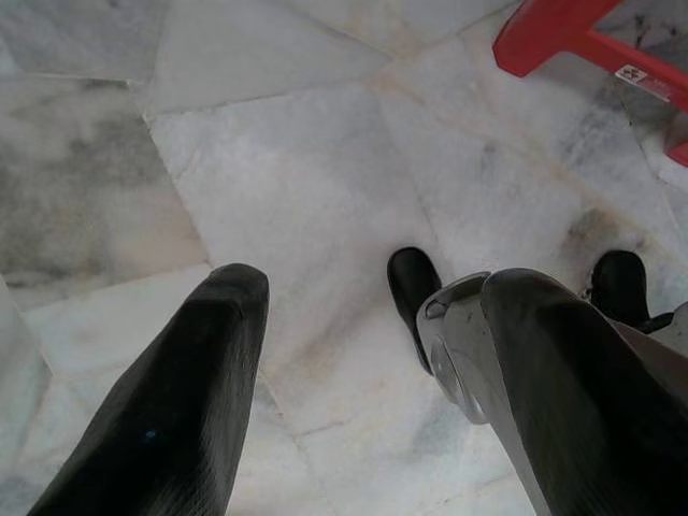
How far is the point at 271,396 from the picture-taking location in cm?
66.8

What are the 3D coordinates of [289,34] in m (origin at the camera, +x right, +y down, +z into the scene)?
(-0.085, -0.321, 0.632)

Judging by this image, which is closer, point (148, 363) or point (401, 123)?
point (148, 363)

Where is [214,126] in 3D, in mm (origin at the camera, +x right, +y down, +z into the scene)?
(-198, -193, 645)

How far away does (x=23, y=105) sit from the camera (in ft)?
2.167

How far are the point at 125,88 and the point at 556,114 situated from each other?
0.632 metres

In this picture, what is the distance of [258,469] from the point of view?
676 mm

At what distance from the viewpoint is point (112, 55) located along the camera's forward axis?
0.647 metres

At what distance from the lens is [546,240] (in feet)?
2.103

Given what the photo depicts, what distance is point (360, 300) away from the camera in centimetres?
65.4

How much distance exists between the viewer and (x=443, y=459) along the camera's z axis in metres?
0.660

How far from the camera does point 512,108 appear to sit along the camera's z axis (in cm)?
62.8

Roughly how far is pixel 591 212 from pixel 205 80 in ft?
1.953

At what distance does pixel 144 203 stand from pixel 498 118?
1.758ft

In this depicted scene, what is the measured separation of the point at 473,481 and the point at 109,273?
0.637 metres

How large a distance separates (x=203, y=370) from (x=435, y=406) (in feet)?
2.124

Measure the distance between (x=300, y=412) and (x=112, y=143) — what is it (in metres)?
0.494

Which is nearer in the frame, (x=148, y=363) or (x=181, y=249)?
(x=148, y=363)

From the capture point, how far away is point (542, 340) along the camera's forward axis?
0.074 metres

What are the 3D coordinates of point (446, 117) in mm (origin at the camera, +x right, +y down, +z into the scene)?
(141, -201, 632)
